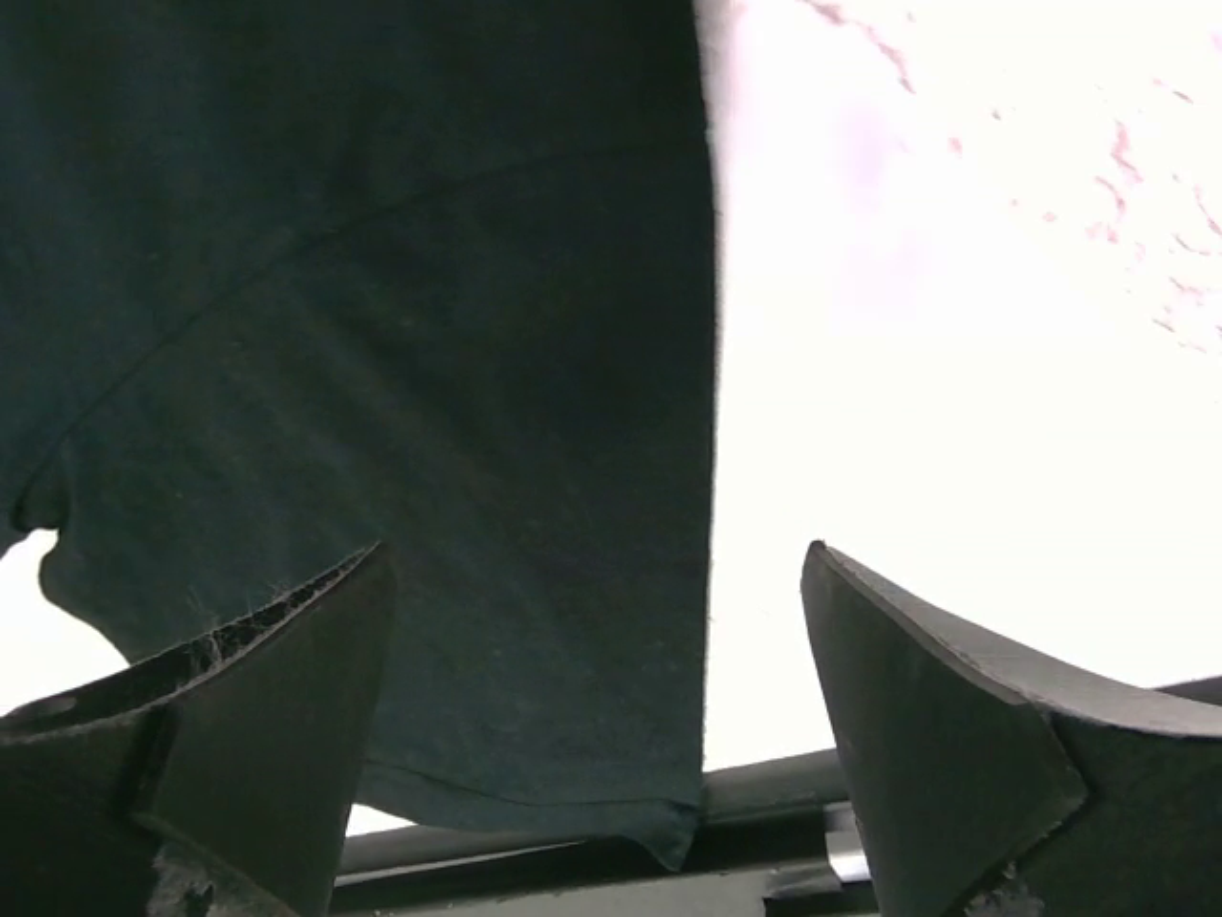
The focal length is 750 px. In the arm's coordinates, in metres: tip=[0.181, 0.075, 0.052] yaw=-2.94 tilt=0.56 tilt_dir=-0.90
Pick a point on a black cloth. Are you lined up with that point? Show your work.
Black cloth: pixel (358, 266)
Where the gripper would land: (642, 486)
Error right in the image ≈ -0.071 m
Error up in the image ≈ 0.051 m
Image right, in the arm's axes = (cos(yaw), sin(yaw)) = (cos(-2.94), sin(-2.94)) = (-0.980, -0.200)
Image up, in the arm's axes = (-sin(yaw), cos(yaw)) = (0.200, -0.980)
Move = error right × image right + error up × image up = -0.071 × (-0.980, -0.200) + 0.051 × (0.200, -0.980) = (0.080, -0.036) m
New position = tip + move = (0.181, 0.075) + (0.080, -0.036) = (0.261, 0.039) m
Length of the move = √(0.080² + (-0.036)²) = 0.088 m
Lined up (within 0.02 m)? 0.088 ≥ 0.02, so no
